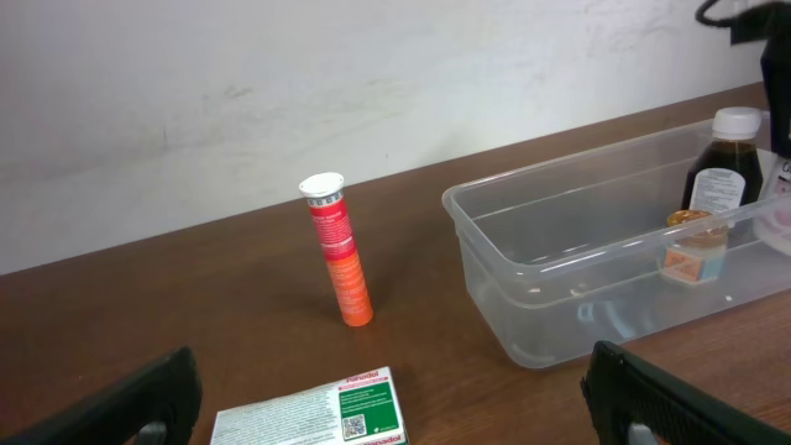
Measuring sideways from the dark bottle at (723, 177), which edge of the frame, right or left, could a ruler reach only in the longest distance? left
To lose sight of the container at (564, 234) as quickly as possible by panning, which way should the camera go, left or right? left
